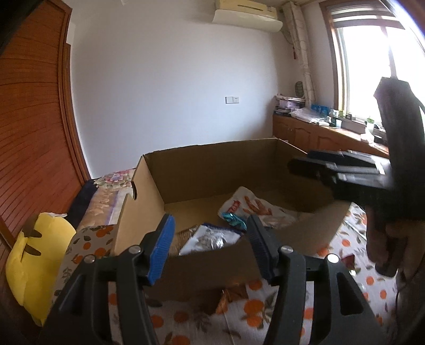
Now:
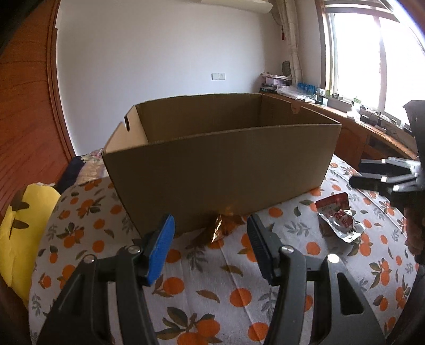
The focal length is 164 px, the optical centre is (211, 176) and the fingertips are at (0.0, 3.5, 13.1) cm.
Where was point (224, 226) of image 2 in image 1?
[229, 297]
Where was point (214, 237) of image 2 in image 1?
[219, 307]
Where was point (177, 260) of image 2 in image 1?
[185, 321]
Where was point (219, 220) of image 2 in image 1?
[224, 292]
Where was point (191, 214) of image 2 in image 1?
[199, 288]
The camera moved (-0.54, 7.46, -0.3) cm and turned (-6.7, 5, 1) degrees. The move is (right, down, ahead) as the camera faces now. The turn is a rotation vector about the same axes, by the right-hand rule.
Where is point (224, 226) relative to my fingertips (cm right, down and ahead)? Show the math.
Same point in image 1: (229, 297)
Lens distortion: too large to triangulate
Depth ≈ 19.0 cm
Right of the camera ≈ 1.6 cm
Down from the camera ≈ 6.1 cm
Offset = (right, down, depth) − fingertips = (1.6, 6.1, 19.0) − (0.0, 3.5, 13.1) = (1.6, 2.6, 5.9) cm
Is that point where the fingertips would close? no
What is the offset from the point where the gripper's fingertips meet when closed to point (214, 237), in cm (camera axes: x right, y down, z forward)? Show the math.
Same point in image 1: (219, 307)
Lens distortion: too large to triangulate
Depth ≈ 17.9 cm
Right of the camera ≈ 0.4 cm
Down from the camera ≈ 7.1 cm
Offset = (right, down, depth) − fingertips = (0.4, 7.1, 17.9) − (0.0, 3.5, 13.1) = (0.4, 3.6, 4.8) cm
Is that point where the fingertips would close? no
